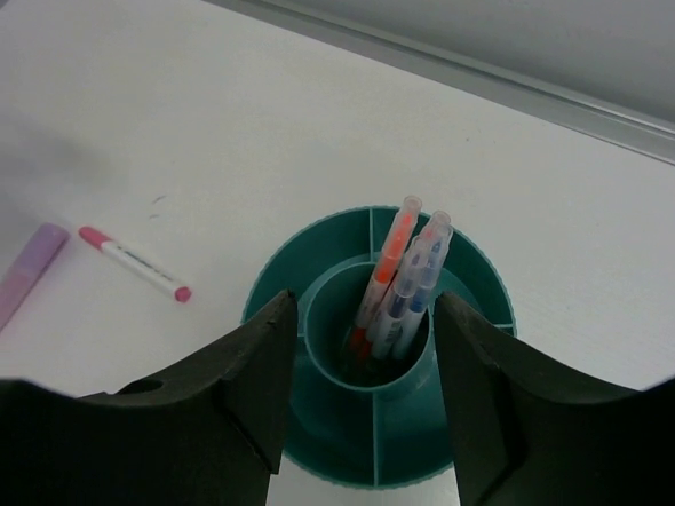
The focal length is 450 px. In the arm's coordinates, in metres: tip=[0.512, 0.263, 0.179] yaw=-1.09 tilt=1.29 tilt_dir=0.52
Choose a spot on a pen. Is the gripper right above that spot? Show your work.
Pen: at (405, 220)
Spot straight below the gripper: (390, 353)
Gap right in the image ≈ 0.013 m
Gap up in the image ≈ 0.043 m
Image right, in the arm's axes = (cos(yaw), sin(yaw)) = (cos(-1.09), sin(-1.09)) = (0.462, -0.887)
Image up, in the arm's axes = (-sin(yaw), cos(yaw)) = (0.887, 0.462)
Move = gap right · image right + gap up · image up = 0.013 · (0.462, -0.887) + 0.043 · (0.887, 0.462) = (0.044, 0.008) m
Target = tip + move = (0.512, 0.263) + (0.044, 0.008) = (0.556, 0.271) m
Length of the move = √(0.044² + 0.008²) = 0.045 m
Lined up (within 0.02 m)? 0.045 ≥ 0.02, so no
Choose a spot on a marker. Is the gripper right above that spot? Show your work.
Marker: at (158, 277)
Spot straight below the gripper: (390, 353)
Gap right in the image ≈ -0.196 m
Gap up in the image ≈ 0.083 m
Image right, in the arm's axes = (cos(yaw), sin(yaw)) = (cos(-1.09), sin(-1.09)) = (0.462, -0.887)
Image up, in the arm's axes = (-sin(yaw), cos(yaw)) = (0.887, 0.462)
Move = gap right · image right + gap up · image up = -0.196 · (0.462, -0.887) + 0.083 · (0.887, 0.462) = (-0.017, 0.212) m
Target = tip + move = (0.512, 0.263) + (-0.017, 0.212) = (0.495, 0.475) m
Length of the move = √((-0.017)² + 0.212²) = 0.213 m
Lined up (within 0.02 m)? 0.213 ≥ 0.02, so no
